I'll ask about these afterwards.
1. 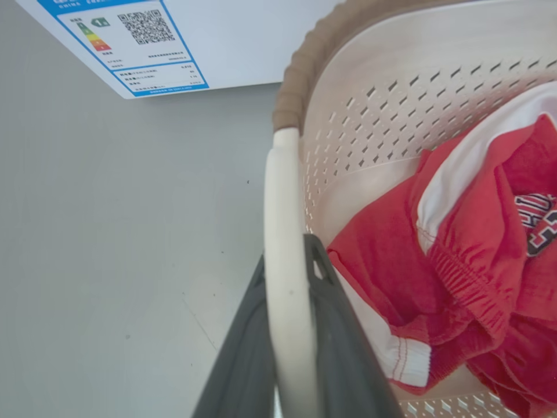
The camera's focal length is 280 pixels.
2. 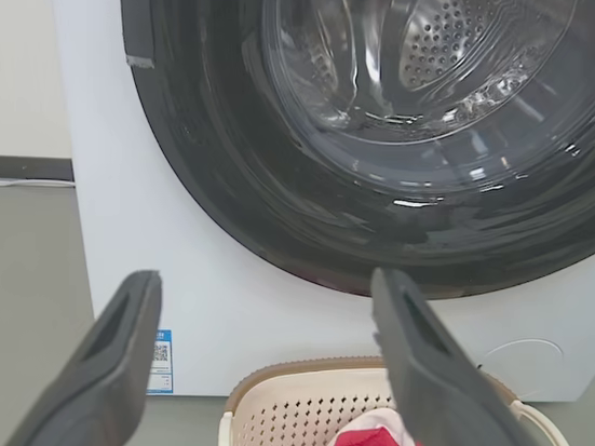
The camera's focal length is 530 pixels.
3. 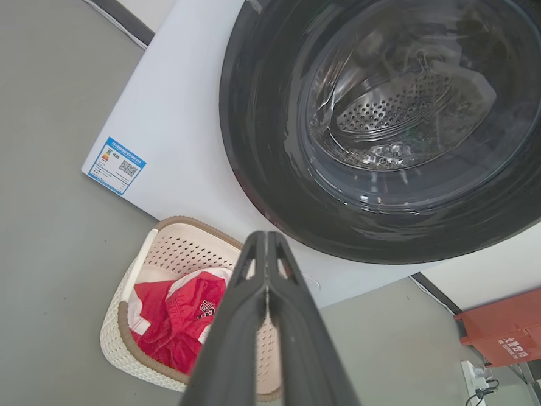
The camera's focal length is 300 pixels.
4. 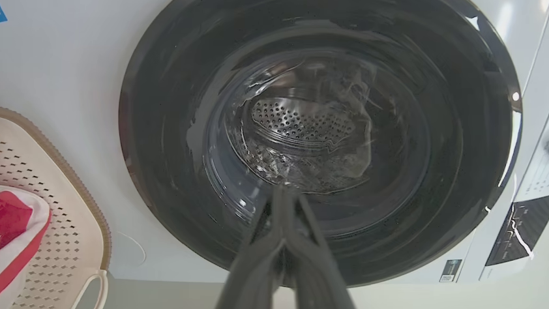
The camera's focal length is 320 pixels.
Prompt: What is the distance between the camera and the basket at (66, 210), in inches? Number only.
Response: 18.8

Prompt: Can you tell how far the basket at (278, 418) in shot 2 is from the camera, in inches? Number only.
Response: 22.5

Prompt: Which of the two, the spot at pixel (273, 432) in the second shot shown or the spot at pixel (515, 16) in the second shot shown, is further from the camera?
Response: spot at pixel (273, 432) in the second shot shown

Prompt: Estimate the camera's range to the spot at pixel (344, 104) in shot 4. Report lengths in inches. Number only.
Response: 16.4

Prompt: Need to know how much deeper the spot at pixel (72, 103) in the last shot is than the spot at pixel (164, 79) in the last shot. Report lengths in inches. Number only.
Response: 2.7

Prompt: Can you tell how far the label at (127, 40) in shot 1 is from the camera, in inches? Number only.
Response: 8.6

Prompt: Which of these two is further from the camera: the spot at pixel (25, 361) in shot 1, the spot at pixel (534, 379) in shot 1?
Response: spot at pixel (25, 361) in shot 1

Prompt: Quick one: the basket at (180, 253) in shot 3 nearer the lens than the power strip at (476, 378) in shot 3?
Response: Yep

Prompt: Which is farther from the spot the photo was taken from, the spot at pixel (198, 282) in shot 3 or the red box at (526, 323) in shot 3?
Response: red box at (526, 323) in shot 3

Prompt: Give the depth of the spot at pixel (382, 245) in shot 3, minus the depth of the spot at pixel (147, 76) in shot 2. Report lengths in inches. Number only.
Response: 4.9

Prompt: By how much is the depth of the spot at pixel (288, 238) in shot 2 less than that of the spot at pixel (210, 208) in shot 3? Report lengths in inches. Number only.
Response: 3.2

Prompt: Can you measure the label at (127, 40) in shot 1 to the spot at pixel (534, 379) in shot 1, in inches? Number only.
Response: 13.9

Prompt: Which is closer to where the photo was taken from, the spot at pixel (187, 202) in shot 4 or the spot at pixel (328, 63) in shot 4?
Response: spot at pixel (328, 63) in shot 4

